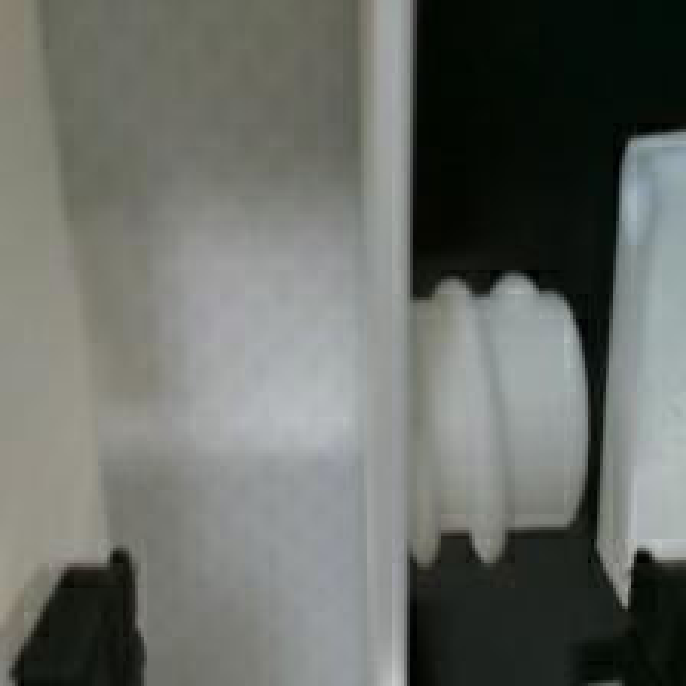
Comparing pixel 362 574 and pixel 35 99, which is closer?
pixel 35 99

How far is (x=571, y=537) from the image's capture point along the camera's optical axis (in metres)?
0.12

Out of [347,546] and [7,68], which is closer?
[7,68]

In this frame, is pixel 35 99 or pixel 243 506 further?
pixel 243 506

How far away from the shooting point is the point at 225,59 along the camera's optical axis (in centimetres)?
9.1

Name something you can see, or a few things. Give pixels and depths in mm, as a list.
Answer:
- ribbed white knob (497,418): 64 mm
- broad white cabinet wall (215,307): 100 mm

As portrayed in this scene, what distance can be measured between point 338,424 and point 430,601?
0.04m

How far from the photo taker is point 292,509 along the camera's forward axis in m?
0.11

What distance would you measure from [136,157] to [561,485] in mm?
81

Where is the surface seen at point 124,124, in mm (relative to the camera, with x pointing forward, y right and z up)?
(92, -42, 23)

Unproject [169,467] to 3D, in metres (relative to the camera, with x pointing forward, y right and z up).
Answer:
(0.108, -0.040, -0.016)

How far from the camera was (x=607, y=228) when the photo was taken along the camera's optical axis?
0.326 ft

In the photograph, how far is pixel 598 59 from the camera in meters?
0.09

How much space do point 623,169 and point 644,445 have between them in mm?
31

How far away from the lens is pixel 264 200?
0.10 metres

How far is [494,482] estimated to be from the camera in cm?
6.4

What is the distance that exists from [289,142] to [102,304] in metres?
0.04

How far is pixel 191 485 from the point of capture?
110mm
